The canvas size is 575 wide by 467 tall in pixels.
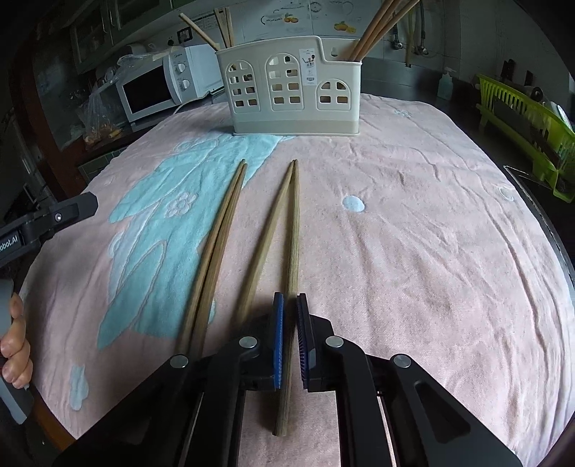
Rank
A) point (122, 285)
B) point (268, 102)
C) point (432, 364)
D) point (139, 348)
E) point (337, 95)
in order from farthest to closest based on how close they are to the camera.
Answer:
1. point (268, 102)
2. point (337, 95)
3. point (122, 285)
4. point (139, 348)
5. point (432, 364)

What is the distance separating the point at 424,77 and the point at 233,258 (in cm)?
119.9

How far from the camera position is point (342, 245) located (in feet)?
0.508

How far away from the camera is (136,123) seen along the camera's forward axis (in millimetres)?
723

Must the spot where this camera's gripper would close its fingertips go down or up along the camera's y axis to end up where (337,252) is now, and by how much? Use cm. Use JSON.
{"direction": "up", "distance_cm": 3.1}

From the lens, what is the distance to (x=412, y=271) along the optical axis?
0.438ft

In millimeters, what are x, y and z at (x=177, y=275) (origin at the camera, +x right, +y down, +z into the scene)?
(-83, 24, 153)

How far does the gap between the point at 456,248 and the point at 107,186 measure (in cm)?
48.1

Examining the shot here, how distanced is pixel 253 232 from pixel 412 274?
0.122m

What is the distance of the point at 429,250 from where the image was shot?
0.466 ft

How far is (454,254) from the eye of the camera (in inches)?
5.36

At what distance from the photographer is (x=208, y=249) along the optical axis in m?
0.162

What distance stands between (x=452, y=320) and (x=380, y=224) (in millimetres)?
92

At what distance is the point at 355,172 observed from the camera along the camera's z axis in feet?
0.686

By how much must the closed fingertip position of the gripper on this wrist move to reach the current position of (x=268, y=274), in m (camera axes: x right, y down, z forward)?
(-0.013, -0.017, 0.017)

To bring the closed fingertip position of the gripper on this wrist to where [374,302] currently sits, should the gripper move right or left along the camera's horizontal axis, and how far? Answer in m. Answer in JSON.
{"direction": "right", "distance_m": 0.052}

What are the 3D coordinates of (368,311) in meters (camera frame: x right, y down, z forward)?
(0.048, 0.040, 0.122)

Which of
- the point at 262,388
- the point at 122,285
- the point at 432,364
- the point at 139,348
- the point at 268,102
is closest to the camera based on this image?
the point at 262,388

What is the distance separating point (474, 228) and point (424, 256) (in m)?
0.077

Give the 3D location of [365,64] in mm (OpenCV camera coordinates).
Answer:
(364, -834, 725)

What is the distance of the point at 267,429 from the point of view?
0.277 ft

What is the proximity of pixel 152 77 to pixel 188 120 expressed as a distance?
504mm

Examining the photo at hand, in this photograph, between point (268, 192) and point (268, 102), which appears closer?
point (268, 192)

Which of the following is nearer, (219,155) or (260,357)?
(260,357)

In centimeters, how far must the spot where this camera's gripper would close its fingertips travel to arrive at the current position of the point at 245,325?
2.9

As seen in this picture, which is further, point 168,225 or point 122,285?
point 168,225

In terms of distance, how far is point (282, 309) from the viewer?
0.345ft
